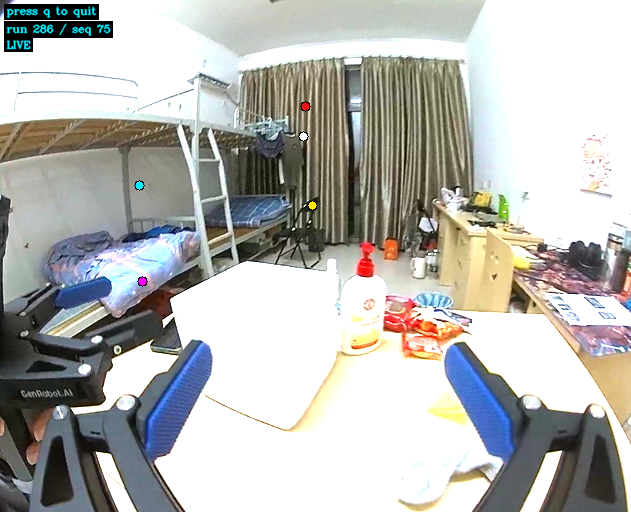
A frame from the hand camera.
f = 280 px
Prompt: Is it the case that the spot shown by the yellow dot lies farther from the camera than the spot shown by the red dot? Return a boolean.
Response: false

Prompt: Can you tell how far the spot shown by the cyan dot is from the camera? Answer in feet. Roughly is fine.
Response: around 8 ft

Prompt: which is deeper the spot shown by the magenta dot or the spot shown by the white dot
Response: the spot shown by the white dot

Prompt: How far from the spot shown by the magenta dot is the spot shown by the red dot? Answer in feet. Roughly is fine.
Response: around 11 ft

